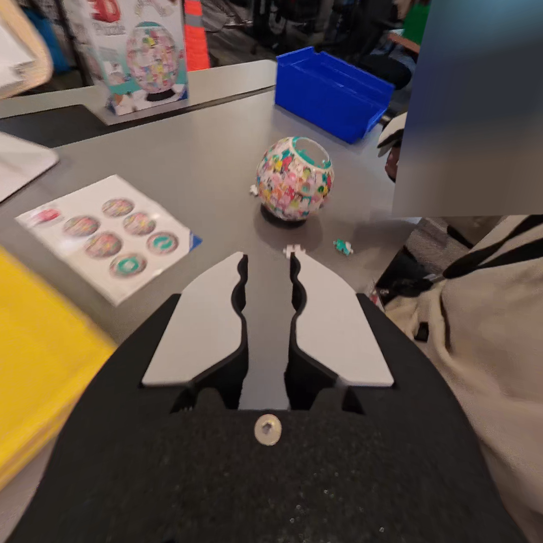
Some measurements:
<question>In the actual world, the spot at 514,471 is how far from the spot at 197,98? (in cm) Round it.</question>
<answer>89 cm</answer>
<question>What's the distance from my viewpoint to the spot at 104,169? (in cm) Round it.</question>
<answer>40 cm</answer>
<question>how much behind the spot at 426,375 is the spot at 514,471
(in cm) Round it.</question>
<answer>20 cm</answer>
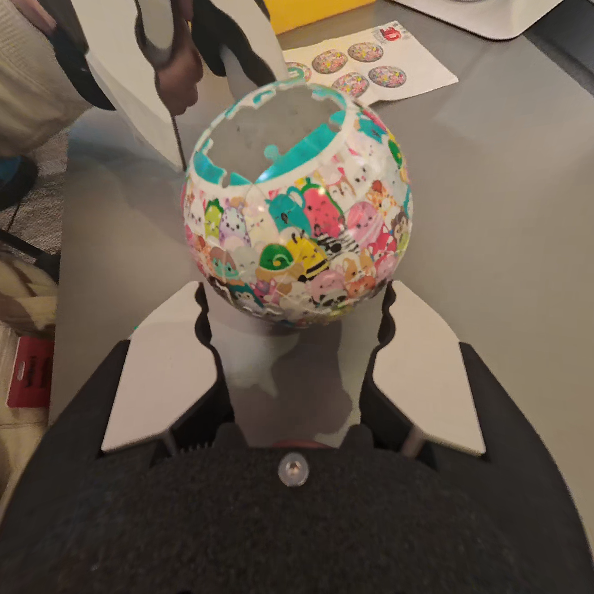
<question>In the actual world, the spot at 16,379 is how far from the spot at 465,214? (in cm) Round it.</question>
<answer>40 cm</answer>
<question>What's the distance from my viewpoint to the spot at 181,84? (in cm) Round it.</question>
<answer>19 cm</answer>
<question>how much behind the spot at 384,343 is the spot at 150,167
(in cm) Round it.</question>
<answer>17 cm</answer>
